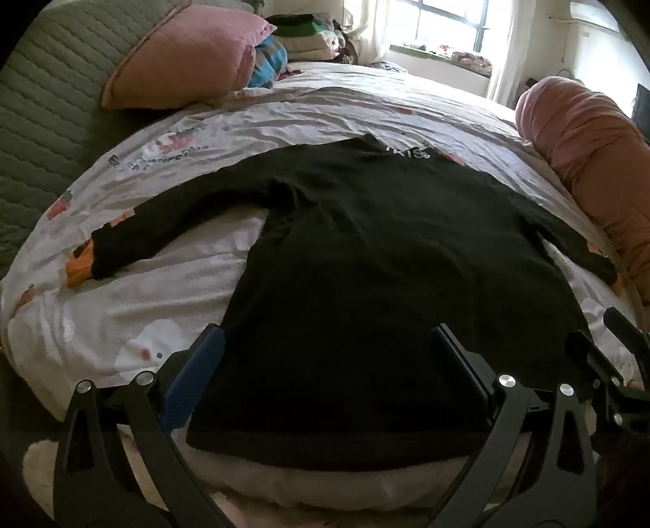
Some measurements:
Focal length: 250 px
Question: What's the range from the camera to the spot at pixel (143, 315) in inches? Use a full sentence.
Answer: From the lens, the spot at pixel (143, 315) is about 6.9 inches away.

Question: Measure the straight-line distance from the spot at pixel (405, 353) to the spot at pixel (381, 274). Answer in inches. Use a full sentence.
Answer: The straight-line distance between the spot at pixel (405, 353) and the spot at pixel (381, 274) is 3.1 inches.

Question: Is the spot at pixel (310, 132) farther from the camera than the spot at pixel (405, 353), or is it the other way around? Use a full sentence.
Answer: When the spot at pixel (310, 132) and the spot at pixel (405, 353) are compared by camera distance, the farther is the spot at pixel (310, 132).

